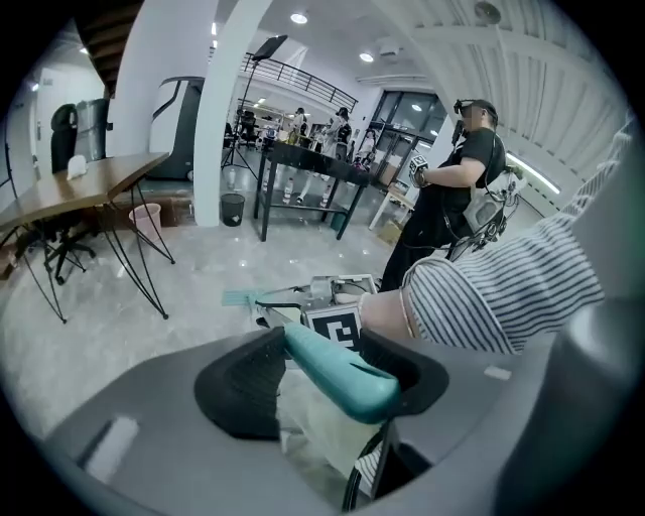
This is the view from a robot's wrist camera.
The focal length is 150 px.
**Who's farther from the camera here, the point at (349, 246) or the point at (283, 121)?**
point at (283, 121)

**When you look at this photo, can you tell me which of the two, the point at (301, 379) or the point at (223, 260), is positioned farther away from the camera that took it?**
point at (223, 260)

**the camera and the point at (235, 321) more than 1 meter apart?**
No.

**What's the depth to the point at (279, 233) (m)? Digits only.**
1.59

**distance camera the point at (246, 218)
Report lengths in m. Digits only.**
1.59

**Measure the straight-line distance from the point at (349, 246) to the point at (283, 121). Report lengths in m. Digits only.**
6.28

